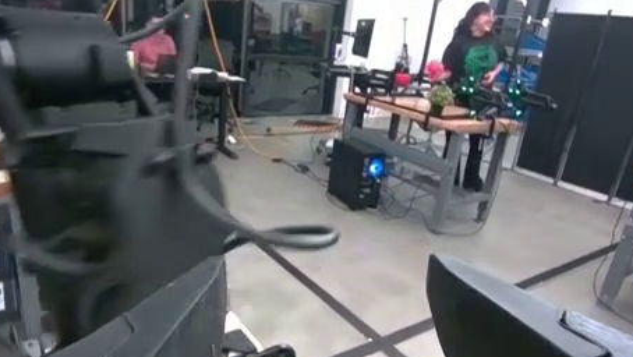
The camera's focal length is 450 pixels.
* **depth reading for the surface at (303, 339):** 224 centimeters
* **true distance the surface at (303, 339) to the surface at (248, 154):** 332 centimeters
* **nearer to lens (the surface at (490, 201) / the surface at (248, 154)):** the surface at (490, 201)
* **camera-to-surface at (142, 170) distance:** 20 centimeters
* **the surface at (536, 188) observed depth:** 512 centimeters
